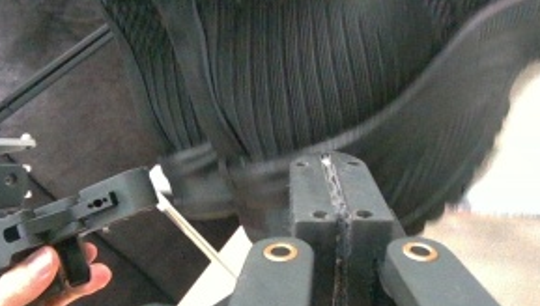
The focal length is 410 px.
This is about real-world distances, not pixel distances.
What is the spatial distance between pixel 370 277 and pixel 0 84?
123.9cm

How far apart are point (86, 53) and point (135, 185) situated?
103.7cm

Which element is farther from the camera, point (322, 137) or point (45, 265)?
point (45, 265)

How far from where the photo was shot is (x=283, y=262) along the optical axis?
0.067m

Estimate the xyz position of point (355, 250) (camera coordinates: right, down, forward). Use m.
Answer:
(0.017, 0.019, 0.079)

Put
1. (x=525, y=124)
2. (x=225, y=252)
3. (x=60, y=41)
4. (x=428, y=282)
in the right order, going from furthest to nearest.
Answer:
(x=60, y=41)
(x=225, y=252)
(x=525, y=124)
(x=428, y=282)

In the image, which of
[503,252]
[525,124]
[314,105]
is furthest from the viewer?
[525,124]

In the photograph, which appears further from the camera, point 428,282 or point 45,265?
point 45,265

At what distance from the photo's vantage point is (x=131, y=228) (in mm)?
1269

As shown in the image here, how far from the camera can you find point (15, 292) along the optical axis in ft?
0.749

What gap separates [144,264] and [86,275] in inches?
43.69

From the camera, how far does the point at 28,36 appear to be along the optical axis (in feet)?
3.657

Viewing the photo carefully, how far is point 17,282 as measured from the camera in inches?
9.00

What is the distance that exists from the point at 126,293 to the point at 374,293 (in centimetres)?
134.1

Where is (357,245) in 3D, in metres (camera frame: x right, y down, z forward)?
(0.017, 0.018, 0.079)

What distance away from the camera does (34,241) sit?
222 mm

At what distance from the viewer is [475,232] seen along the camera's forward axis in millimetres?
356

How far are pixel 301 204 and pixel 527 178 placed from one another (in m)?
0.362

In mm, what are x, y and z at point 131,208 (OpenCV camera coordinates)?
(-77, 31, 231)

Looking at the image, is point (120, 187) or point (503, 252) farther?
point (503, 252)

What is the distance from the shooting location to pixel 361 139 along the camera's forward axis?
6.80 inches

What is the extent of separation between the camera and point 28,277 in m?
0.230

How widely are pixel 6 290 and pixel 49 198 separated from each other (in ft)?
3.420
